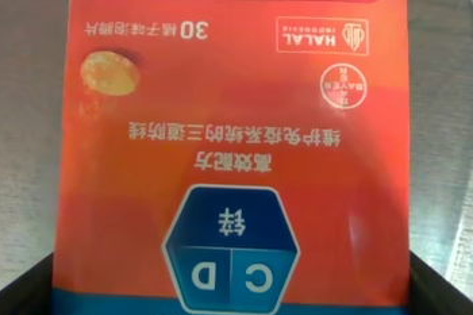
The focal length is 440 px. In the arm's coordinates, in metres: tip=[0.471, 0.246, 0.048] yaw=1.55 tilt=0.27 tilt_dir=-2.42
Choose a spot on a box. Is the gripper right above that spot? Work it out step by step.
Box: at (233, 248)
Going straight down, the gripper lands at: (208, 273)
Error right in the image: about 0.008 m
Error up in the image: about 0.016 m
Image right, in the arm's axes = (cos(yaw), sin(yaw)) = (cos(1.55), sin(1.55)) = (0.021, 1.000)
Image up, in the arm's axes = (-sin(yaw), cos(yaw)) = (-1.000, 0.021)
Move = error right * image right + error up * image up = 0.008 * (0.021, 1.000) + 0.016 * (-1.000, 0.021) = (-0.016, 0.008) m
Goal = tip + move = (0.471, 0.246) + (-0.016, 0.008) = (0.455, 0.254) m
Length of the move = sqrt((-0.016)^2 + 0.008^2) = 0.018 m
Lined up (within 0.02 m)? 0.018 < 0.02, so yes
